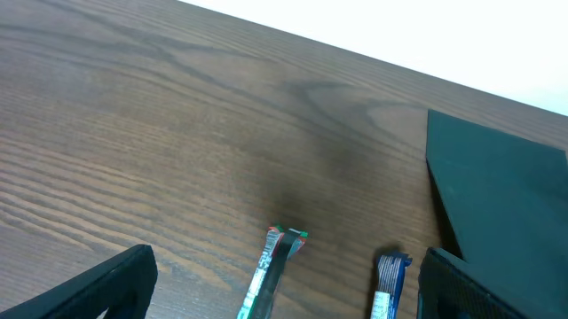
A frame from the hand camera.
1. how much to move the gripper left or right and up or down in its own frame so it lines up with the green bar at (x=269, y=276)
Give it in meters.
0.014 m left, 0.131 m down
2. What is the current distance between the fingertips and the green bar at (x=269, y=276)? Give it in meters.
0.171 m
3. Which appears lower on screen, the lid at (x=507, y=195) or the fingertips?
The fingertips
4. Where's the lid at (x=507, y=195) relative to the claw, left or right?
Right
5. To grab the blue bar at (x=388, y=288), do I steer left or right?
Right
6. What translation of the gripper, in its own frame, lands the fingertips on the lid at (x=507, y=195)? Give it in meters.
0.269 m right, 0.119 m down, 0.222 m forward
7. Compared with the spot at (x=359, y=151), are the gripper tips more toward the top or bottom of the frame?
Bottom
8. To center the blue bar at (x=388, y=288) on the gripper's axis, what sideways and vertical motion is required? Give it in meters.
0.094 m right, 0.148 m down
